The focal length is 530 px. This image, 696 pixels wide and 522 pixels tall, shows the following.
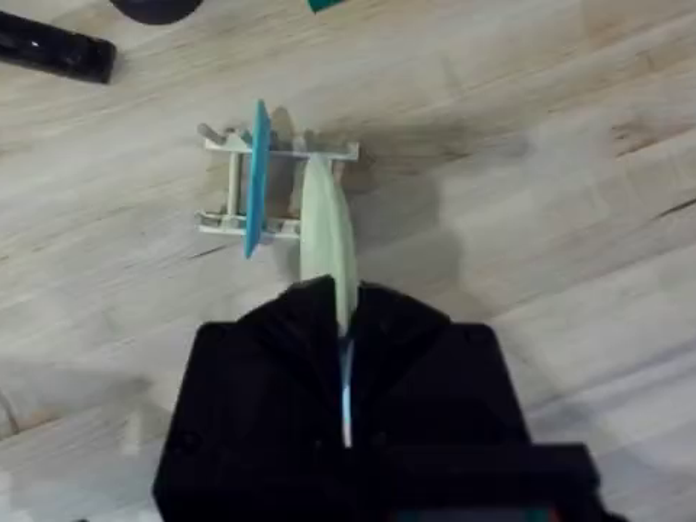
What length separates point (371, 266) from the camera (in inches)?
17.83

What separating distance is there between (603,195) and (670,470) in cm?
24.7

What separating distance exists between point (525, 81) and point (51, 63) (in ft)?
1.278

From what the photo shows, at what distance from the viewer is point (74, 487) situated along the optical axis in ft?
1.506

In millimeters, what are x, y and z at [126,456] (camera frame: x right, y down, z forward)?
(-191, 169, 458)

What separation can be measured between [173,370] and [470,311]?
0.260 metres

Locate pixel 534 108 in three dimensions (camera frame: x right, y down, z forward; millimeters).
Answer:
(157, -129, 448)

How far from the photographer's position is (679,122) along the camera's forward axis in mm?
450

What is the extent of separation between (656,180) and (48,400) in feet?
1.814

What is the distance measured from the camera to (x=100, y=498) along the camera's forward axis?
1.509ft

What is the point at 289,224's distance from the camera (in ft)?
1.432

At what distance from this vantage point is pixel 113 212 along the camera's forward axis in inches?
17.61

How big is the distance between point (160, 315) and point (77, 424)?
119mm

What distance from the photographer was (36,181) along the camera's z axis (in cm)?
44.5

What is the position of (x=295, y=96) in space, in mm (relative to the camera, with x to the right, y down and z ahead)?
(-45, -139, 445)

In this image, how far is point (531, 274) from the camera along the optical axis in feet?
1.495

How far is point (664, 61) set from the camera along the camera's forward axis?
0.448 metres

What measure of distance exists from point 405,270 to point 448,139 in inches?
4.58
